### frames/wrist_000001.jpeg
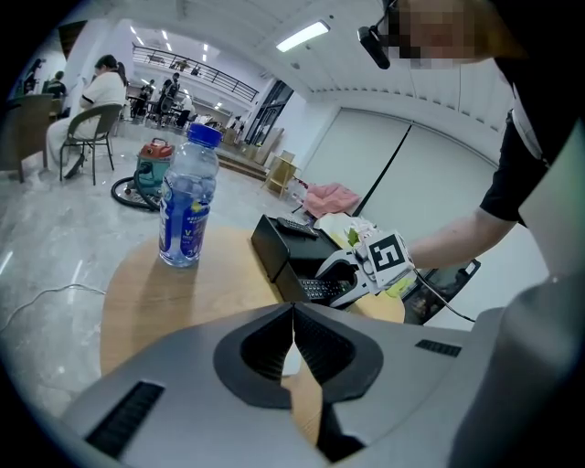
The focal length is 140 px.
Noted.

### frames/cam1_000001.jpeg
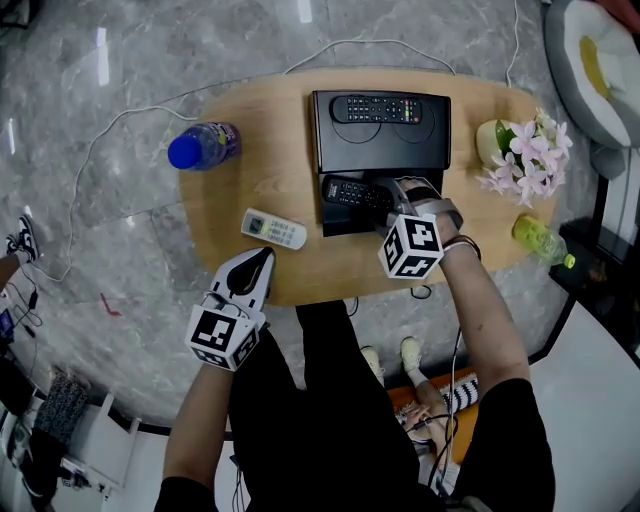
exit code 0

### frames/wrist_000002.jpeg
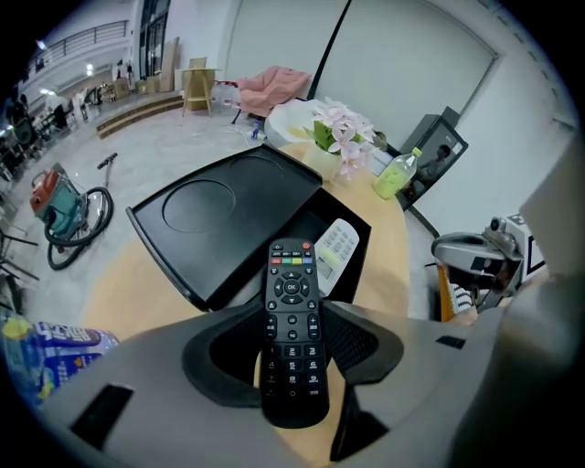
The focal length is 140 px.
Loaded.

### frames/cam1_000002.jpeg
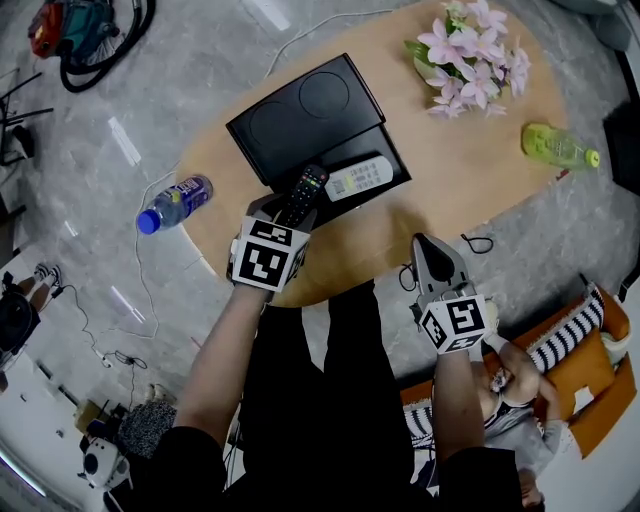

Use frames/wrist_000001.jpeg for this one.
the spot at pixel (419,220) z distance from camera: 1.55 m
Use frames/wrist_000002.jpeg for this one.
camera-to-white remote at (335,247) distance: 0.19 m
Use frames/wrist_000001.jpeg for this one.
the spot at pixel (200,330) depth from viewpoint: 0.06 m
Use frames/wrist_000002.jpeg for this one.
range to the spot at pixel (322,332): 0.09 m
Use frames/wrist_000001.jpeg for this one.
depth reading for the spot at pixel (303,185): 2.72 m
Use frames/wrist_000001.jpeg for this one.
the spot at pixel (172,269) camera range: 0.18 m
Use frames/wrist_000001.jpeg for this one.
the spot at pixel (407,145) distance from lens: 1.62 m
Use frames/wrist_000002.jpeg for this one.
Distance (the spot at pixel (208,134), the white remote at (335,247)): 1.78 m
